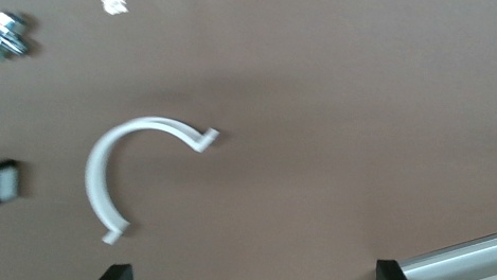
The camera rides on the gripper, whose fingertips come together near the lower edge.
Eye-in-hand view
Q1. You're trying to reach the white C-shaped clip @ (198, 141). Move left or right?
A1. Left.

